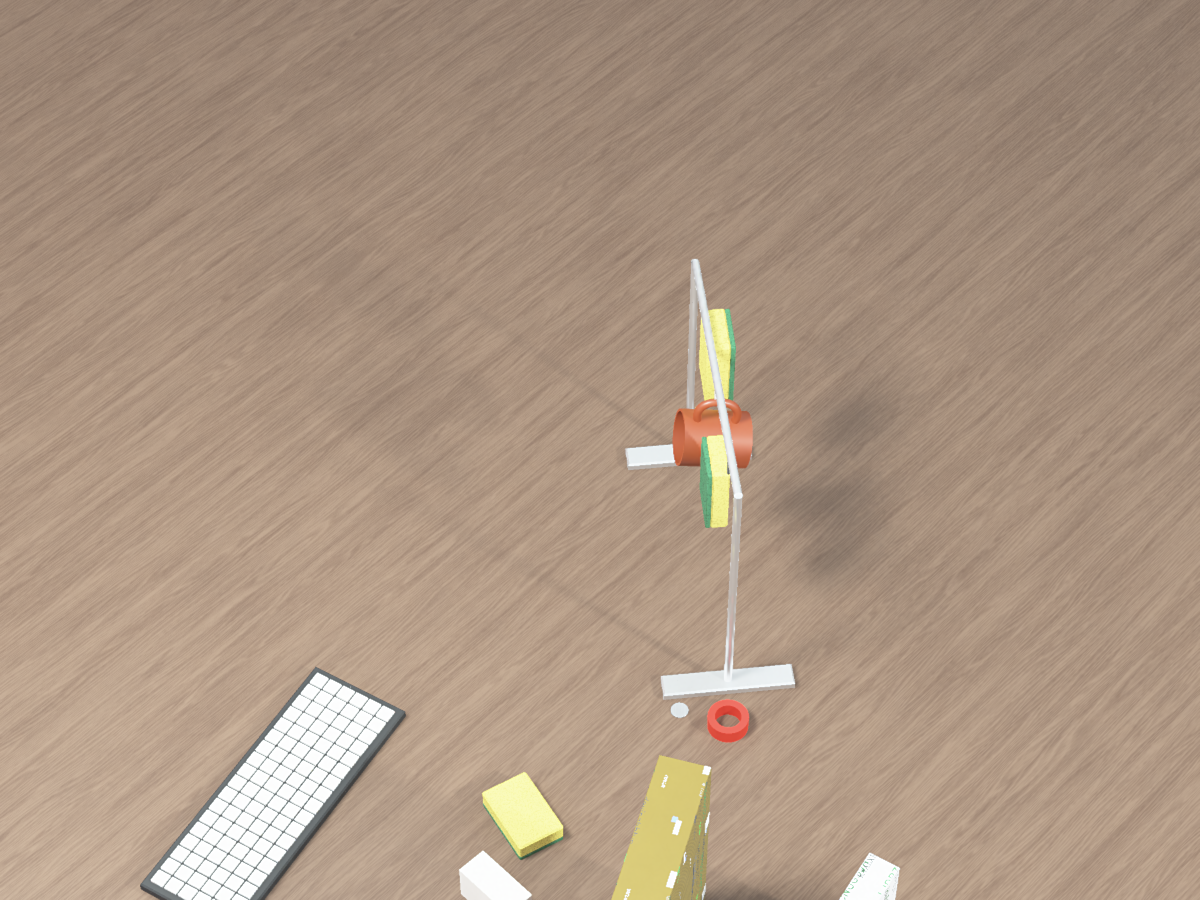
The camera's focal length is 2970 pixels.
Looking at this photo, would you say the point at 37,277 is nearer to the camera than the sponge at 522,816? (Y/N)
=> N
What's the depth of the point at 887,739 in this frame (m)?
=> approx. 3.55 metres
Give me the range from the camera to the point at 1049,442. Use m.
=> approx. 3.84 metres
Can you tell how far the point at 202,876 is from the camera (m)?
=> approx. 3.40 metres
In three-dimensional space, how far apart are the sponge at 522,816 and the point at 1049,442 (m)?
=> approx. 0.90 metres
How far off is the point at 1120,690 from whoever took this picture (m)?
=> approx. 3.59 metres
